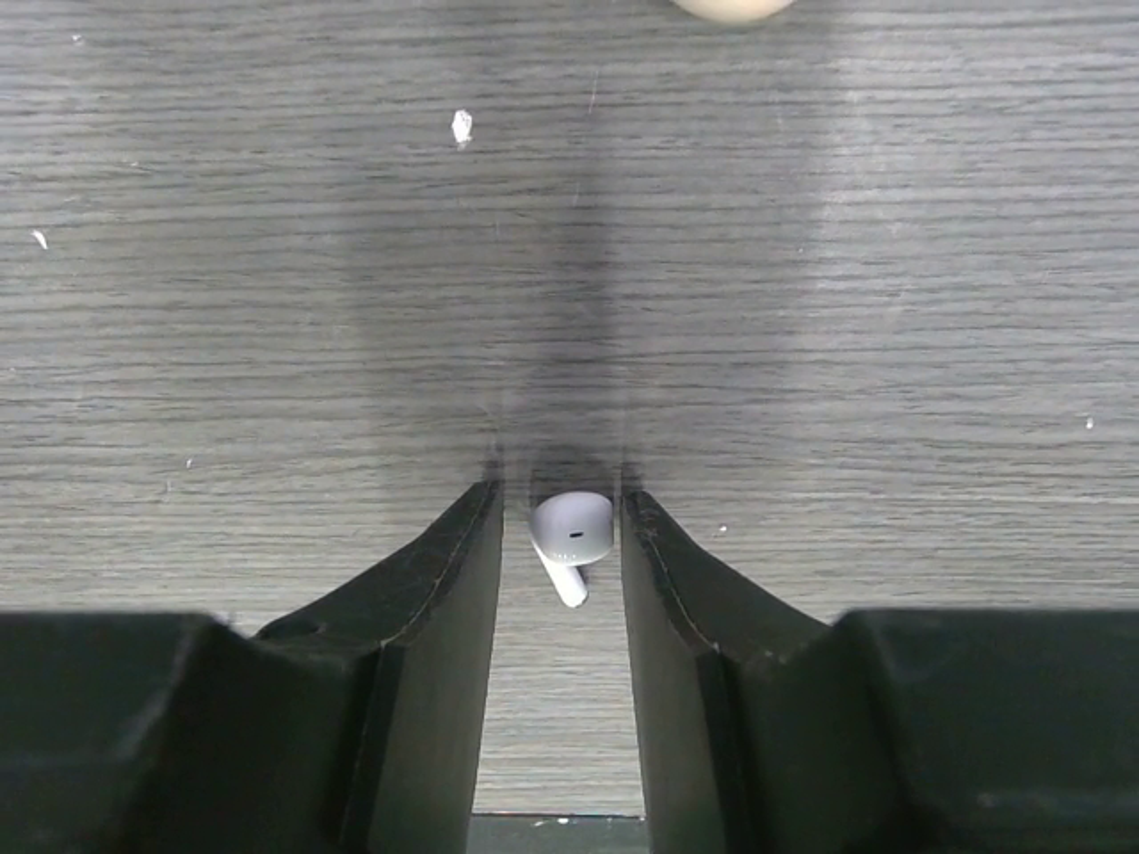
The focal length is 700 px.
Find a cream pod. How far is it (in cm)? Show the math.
Location: (572, 523)
Endpoints: (536, 549), (611, 549)
Size in the image = 611 - 536 = 75 px
Actual size ≈ 1.6 cm
Distance = focal length · actual size / size in the image = 700 · 1.6 / 75 = 14.9 cm
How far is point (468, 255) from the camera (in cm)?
12.5
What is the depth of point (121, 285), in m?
0.129
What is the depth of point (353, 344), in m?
0.134
